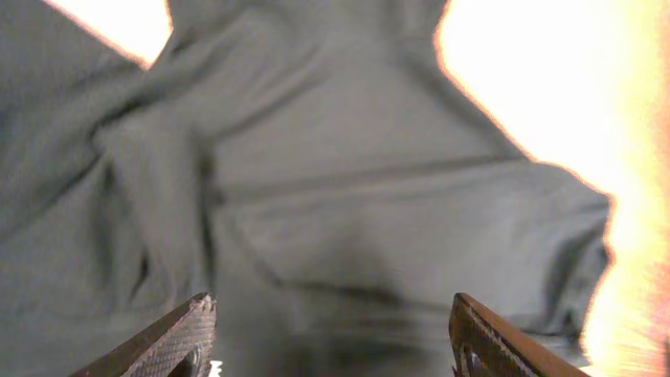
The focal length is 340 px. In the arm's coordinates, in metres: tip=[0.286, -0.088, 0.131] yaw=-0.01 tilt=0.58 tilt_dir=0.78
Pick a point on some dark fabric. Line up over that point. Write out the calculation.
Dark fabric: pixel (283, 174)
Going straight down, the gripper lands at: (242, 228)
Gap right in the image ~ 0.029 m
Gap up in the image ~ 0.036 m
Image right, in the arm's axes = (cos(yaw), sin(yaw)) = (cos(-0.01), sin(-0.01)) = (1.000, -0.010)
Image up, in the arm's axes = (-sin(yaw), cos(yaw)) = (0.010, 1.000)
Move = gap right * image right + gap up * image up = 0.029 * (1.000, -0.010) + 0.036 * (0.010, 1.000) = (0.029, 0.036) m
New position = tip + move = (0.286, -0.088) + (0.029, 0.036) = (0.315, -0.052) m
Distance to move = sqrt(0.029**2 + 0.036**2) = 0.046 m
Already lined up (within 0.02 m)? 0.046 >= 0.02, so no
